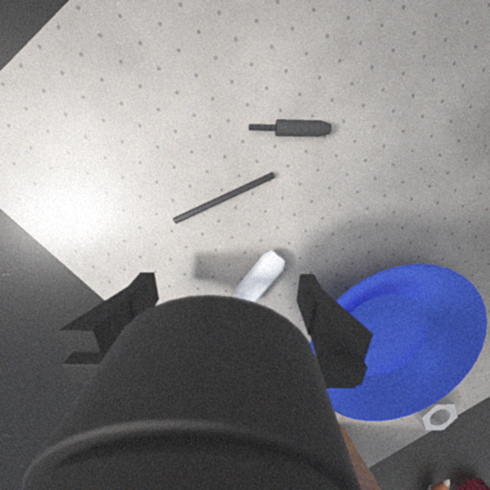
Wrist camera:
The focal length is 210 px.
What's the tool-frame vertical offset between the gripper's line and the plug at pixel x=295, y=128? Round it.
Answer: Up: 9 cm
Does the nut lie left or right of the jaws?
Answer: Right
Estimate the distance from the camera to the plate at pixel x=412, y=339. Round it.
Answer: Roughly 19 cm
Along the approach axis only, how far from the fingertips to the plug at pixel x=260, y=276? Round it.
Answer: Roughly 2 cm
You're looking through the wrist camera. How would you move to aim straight at the driver bit? Round it.
Answer: Left: 0 cm, up: 5 cm
Is the surface at x=154, y=63 positioned less than 8 cm from the arm's fingertips?
Answer: No
